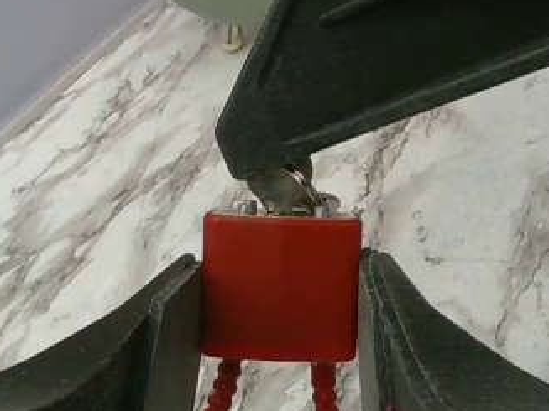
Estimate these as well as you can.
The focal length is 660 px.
For this image, determine the depth of the surface at (x=205, y=130).
(1) 0.522 metres
(2) 0.794 metres
-> 1
How much farther away does the surface at (x=177, y=72) sit than the surface at (x=376, y=316)?
(1) 0.501 metres
(2) 0.883 metres
-> 1
The surface at (x=464, y=257) and the surface at (x=175, y=98): which is further from the camera?
(1) the surface at (x=175, y=98)
(2) the surface at (x=464, y=257)
-> 1
Please tell me whether the surface at (x=380, y=101) or the surface at (x=538, y=247) is farther from the camera.
(1) the surface at (x=380, y=101)
(2) the surface at (x=538, y=247)
-> 2
What is the direct line distance between the surface at (x=177, y=72) and the surface at (x=376, y=316)?
(1) 0.531 metres
(2) 1.727 metres
(3) 0.957 metres
-> 1
Next, the distance between the surface at (x=175, y=98) and the surface at (x=464, y=257).
(1) 0.156 metres
(2) 0.320 metres
-> 2
